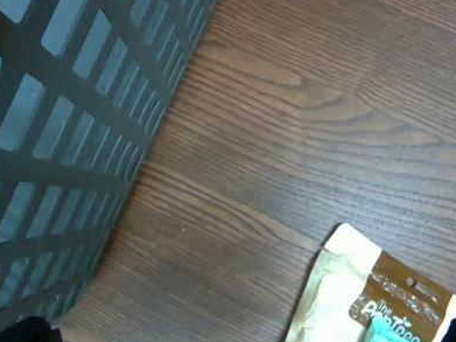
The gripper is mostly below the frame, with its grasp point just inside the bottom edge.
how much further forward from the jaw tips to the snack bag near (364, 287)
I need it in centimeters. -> 17.9 cm
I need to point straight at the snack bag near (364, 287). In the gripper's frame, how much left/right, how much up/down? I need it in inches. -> Right 4.1 in and down 4.9 in
